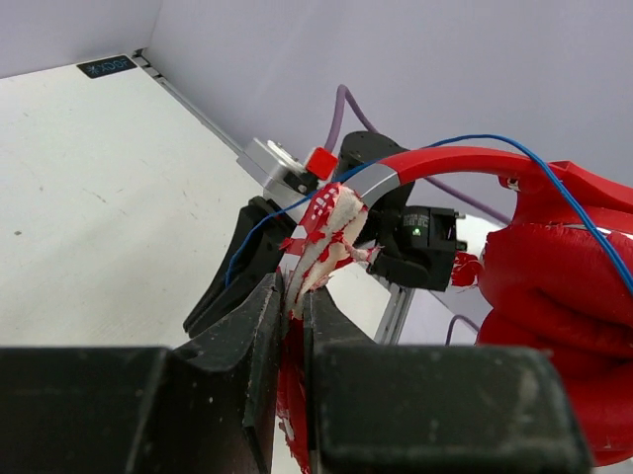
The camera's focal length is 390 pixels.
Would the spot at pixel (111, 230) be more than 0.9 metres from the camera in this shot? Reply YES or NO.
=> NO
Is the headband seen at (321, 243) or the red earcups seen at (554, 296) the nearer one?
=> the headband
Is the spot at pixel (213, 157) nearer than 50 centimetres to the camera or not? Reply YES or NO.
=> NO
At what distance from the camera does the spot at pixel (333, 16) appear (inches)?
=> 24.4 inches
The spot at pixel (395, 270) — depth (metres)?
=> 0.369 metres
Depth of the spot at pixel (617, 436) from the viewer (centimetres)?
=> 15.0 centimetres
